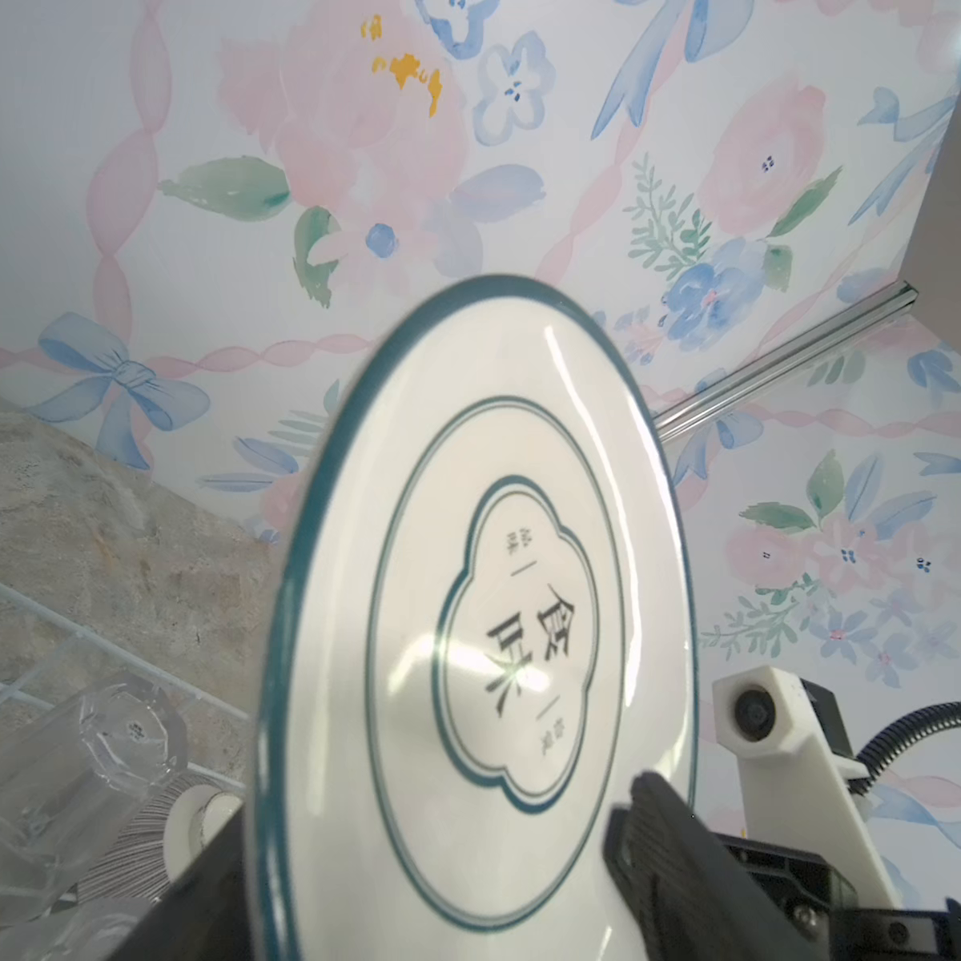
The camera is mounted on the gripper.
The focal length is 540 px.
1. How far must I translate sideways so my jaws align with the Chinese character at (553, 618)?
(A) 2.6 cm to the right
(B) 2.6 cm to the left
(A) 2.6 cm to the right
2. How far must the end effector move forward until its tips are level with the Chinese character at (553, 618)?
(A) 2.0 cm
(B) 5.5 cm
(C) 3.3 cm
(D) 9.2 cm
(B) 5.5 cm
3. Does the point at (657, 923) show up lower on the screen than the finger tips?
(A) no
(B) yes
(B) yes
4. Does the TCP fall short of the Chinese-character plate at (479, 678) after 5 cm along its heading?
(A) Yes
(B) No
(B) No
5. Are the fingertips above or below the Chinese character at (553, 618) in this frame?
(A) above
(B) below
(B) below
